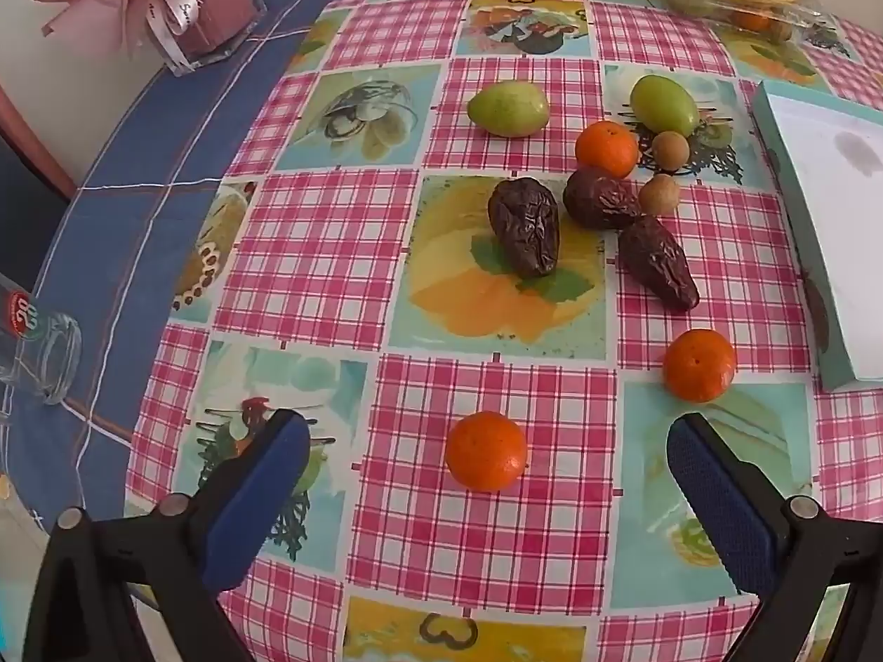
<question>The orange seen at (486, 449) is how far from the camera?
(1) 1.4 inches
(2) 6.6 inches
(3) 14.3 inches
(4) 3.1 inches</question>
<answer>(2)</answer>
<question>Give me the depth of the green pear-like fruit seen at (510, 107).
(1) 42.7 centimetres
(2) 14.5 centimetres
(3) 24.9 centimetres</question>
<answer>(3)</answer>
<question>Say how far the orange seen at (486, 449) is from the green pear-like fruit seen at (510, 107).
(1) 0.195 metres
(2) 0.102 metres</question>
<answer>(1)</answer>
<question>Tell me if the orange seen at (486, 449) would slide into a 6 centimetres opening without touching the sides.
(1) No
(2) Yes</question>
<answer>(2)</answer>
